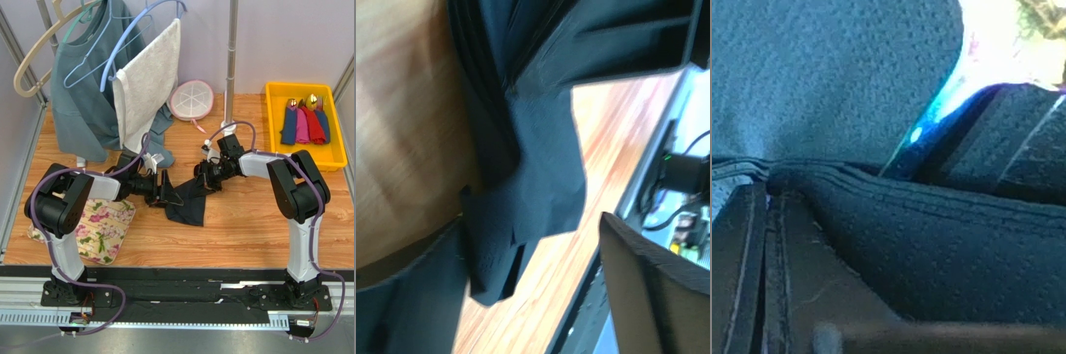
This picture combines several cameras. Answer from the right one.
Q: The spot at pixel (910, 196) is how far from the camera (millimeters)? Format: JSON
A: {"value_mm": 112}
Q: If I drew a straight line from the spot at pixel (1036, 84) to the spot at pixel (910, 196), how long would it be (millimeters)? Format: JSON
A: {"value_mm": 30}
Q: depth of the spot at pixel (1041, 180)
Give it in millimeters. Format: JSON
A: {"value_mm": 100}
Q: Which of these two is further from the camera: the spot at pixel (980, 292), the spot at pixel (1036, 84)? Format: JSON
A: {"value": "spot at pixel (980, 292)"}
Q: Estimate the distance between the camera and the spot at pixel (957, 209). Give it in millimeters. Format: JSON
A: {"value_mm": 107}
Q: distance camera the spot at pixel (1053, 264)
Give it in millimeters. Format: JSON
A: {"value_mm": 102}
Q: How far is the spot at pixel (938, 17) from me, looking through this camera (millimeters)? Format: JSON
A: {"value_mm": 98}
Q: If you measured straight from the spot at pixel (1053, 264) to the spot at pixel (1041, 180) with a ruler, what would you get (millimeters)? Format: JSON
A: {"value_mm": 11}
